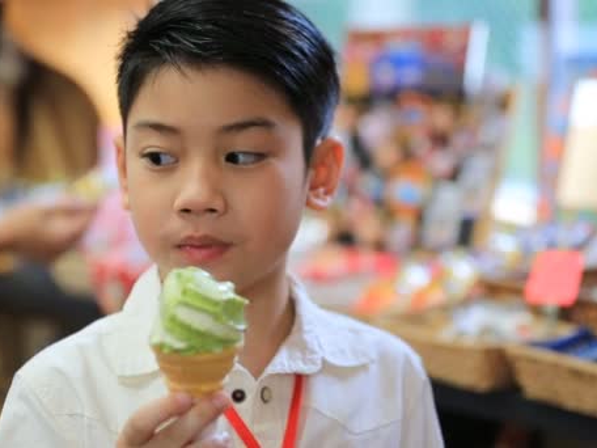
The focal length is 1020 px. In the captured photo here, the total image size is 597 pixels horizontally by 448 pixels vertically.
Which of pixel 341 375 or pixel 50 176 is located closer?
pixel 341 375

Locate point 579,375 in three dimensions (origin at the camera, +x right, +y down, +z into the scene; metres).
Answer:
(0.55, 0.30, 2.00)

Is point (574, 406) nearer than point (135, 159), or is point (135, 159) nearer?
point (135, 159)

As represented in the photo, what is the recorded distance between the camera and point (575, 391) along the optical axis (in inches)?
79.8

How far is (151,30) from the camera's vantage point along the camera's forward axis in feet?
4.65

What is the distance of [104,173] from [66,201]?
2.95 ft

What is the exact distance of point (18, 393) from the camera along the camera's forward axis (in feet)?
4.53

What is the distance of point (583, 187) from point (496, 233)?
32cm

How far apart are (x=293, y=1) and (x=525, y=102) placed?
5.17ft

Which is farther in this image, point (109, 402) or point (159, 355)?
point (109, 402)

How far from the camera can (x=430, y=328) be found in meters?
2.51

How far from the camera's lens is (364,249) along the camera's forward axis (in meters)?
3.53

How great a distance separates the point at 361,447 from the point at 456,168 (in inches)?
78.0

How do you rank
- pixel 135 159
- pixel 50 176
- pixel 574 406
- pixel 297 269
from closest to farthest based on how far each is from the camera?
pixel 135 159 < pixel 574 406 < pixel 297 269 < pixel 50 176

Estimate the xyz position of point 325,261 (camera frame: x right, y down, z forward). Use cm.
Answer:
(9, 12, 330)

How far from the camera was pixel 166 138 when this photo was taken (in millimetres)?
1330

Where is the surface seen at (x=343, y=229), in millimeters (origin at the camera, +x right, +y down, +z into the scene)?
(160, 21, 3606)

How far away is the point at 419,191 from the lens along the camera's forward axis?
3.42 metres

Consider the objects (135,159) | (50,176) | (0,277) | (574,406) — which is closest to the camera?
(135,159)

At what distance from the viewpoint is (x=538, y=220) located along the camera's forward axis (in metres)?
3.26

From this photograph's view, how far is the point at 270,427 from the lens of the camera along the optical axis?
55.7 inches

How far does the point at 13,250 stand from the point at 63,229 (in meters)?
0.15

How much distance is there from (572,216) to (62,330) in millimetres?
2260
